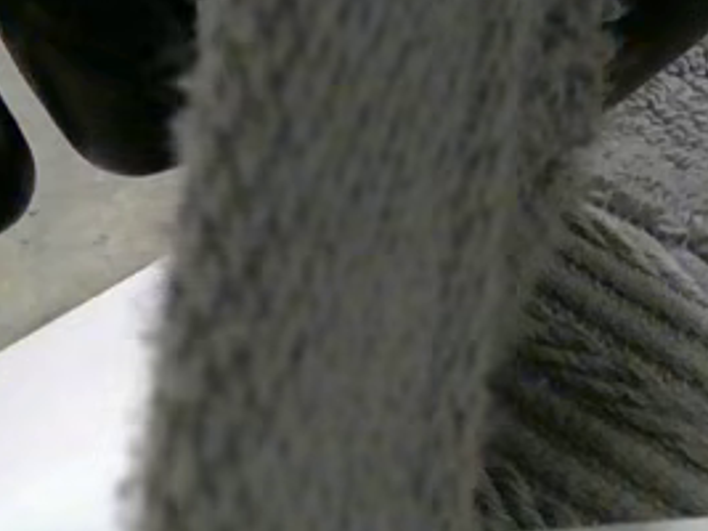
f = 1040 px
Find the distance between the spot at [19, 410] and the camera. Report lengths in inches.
15.9 in.
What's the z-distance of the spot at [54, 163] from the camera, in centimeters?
48.9 cm.
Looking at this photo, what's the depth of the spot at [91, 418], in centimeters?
37.5 cm.
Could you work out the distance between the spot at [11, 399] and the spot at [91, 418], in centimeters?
5.8 cm.
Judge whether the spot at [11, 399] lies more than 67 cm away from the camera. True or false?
False.
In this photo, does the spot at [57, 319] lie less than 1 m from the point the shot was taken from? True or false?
True.
